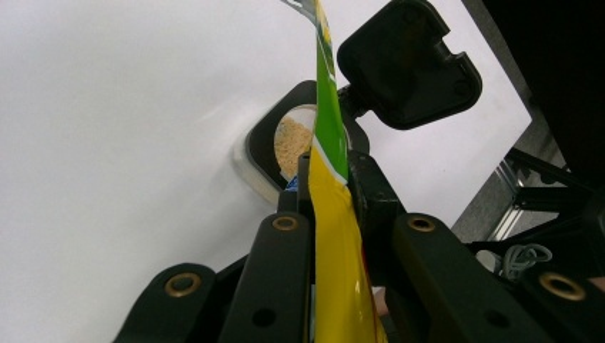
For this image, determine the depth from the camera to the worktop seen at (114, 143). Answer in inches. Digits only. 9
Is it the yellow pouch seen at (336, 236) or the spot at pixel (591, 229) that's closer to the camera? yellow pouch seen at (336, 236)
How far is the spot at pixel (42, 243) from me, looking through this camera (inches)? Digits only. 9
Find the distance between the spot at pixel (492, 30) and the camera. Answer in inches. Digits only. 50
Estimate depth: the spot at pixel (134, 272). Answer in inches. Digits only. 9
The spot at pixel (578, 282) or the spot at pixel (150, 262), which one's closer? spot at pixel (578, 282)
